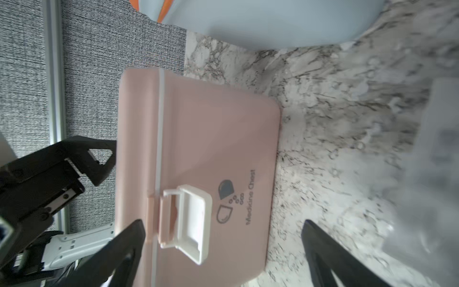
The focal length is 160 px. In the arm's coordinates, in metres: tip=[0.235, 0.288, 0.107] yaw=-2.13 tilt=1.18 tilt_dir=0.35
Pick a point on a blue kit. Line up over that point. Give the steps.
Blue kit: at (273, 22)
Spot straight below the gripper: (323, 210)
Gap right in the image ≈ 0.014 m, after correcting for the viewing angle (in raw pixels, the point is left of the landing spot)
Gap up in the image ≈ 0.133 m
Image right, in the arm's axes = (cos(yaw), sin(yaw)) = (cos(-2.13), sin(-2.13)) = (-0.531, -0.848)
Image up, in the arm's axes = (-sin(yaw), cos(yaw)) = (0.848, -0.531)
Move = gap right · image right + gap up · image up = 0.014 · (-0.531, -0.848) + 0.133 · (0.848, -0.531) = (0.105, -0.082) m
New position = tip + move = (0.235, 0.288) + (0.105, -0.082) = (0.340, 0.206) m
Distance to move = √(0.105² + (-0.082)²) = 0.133 m
Already lined up (within 0.02 m)? 0.133 ≥ 0.02, so no
